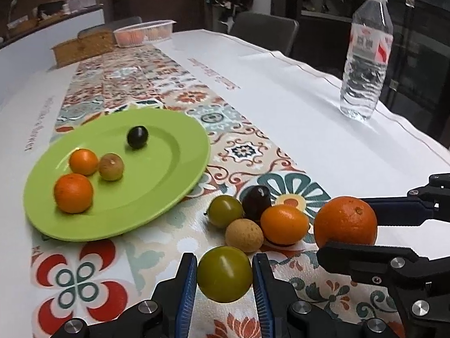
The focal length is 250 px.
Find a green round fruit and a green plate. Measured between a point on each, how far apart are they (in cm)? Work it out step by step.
Green round fruit: pixel (223, 268), depth ≈ 11.3 cm
Green plate: pixel (164, 170), depth ≈ 24.8 cm
Offset across the image ≈ 8.4 cm
Depth offset = 24.8 - 11.3 = 13.5 cm
Total distance = sqrt(offset across the image^2 + depth offset^2) = sqrt(8.4^2 + 13.5^2) = 15.9 cm
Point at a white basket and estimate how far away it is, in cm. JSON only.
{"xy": [157, 30], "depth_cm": 81.9}
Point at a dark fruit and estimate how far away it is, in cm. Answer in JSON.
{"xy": [137, 135], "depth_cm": 26.8}
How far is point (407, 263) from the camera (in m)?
0.084
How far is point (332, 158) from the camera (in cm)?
27.2
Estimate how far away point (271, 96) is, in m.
0.393
